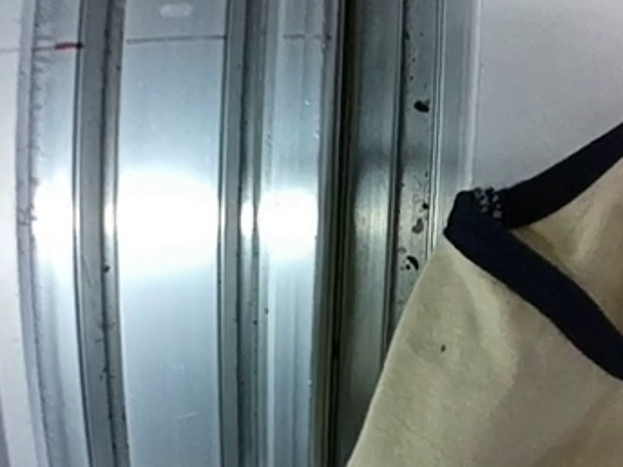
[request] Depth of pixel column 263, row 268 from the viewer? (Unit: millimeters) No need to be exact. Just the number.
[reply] 115
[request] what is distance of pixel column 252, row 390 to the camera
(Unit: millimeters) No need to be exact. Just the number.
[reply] 118
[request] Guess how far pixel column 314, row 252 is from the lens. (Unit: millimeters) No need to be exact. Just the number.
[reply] 115
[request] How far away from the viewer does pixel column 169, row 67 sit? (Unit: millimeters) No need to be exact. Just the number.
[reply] 112
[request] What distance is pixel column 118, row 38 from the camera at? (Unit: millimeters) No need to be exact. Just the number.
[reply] 113
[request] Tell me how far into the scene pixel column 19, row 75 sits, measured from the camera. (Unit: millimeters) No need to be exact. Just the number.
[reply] 113
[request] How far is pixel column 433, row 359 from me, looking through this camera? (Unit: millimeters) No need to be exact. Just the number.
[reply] 107
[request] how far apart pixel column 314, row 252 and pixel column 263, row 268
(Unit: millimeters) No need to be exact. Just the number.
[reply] 10
